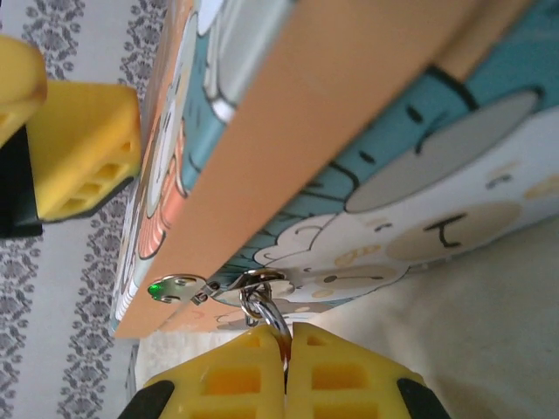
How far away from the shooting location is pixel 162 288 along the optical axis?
0.281 feet

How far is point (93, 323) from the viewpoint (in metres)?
0.594

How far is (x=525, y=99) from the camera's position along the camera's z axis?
1.64 inches

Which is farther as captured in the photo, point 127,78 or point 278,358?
point 127,78

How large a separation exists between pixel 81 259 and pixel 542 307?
64.0 cm

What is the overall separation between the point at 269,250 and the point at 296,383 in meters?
0.027

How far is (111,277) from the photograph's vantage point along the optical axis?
59.7 cm

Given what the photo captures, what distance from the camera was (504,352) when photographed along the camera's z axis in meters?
0.075

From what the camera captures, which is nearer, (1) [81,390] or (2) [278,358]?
(2) [278,358]

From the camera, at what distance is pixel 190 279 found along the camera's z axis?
0.083 meters

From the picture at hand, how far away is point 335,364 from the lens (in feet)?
0.233

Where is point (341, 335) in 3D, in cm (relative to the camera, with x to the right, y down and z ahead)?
(2.2, 4.4, 12.3)

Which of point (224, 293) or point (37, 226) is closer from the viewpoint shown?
point (224, 293)

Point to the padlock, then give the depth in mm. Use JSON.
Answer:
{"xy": [264, 301], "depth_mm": 90}

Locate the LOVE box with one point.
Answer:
(366, 105)

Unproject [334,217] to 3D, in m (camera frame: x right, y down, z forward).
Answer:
(0.010, 0.001, 0.065)

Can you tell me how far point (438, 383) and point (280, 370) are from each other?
0.154ft

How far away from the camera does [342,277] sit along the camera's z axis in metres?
0.095

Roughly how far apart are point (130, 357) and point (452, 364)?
670mm
